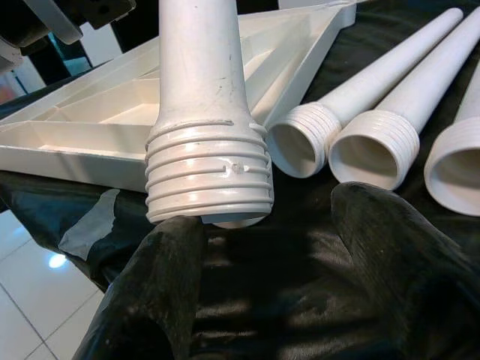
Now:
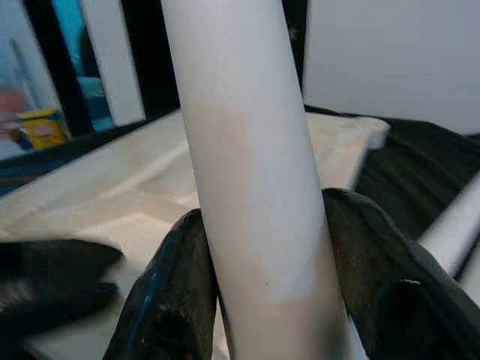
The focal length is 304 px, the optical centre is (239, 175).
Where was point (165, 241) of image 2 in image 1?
on the gripper
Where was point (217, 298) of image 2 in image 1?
on the gripper
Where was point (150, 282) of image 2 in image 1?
on the gripper
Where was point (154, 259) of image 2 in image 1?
on the gripper
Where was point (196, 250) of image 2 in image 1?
on the gripper
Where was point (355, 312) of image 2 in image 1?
on the gripper
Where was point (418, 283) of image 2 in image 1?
on the gripper
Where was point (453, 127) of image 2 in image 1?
out of view
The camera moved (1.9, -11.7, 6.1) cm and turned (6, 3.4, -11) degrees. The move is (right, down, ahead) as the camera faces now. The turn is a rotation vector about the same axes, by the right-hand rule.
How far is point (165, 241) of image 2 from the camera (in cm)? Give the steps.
Same point in image 1: it moves with the camera, so can't triangulate
Estimated depth ≈ 7.5 cm
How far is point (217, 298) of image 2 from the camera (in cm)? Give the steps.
Same point in image 1: it moves with the camera, so can't triangulate
Estimated depth ≈ 8.1 cm
